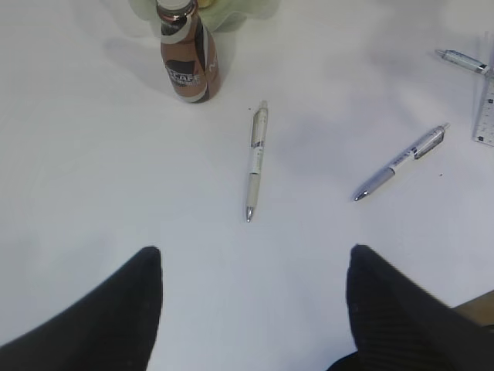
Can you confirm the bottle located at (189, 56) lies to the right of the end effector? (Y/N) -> N
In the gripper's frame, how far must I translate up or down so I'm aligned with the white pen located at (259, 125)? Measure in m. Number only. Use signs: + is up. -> -0.034
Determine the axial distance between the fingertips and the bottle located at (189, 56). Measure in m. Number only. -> 0.290
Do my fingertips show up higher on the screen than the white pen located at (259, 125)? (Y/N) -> N
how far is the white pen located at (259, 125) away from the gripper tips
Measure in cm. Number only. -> 33.4
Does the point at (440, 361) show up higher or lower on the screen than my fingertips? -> lower
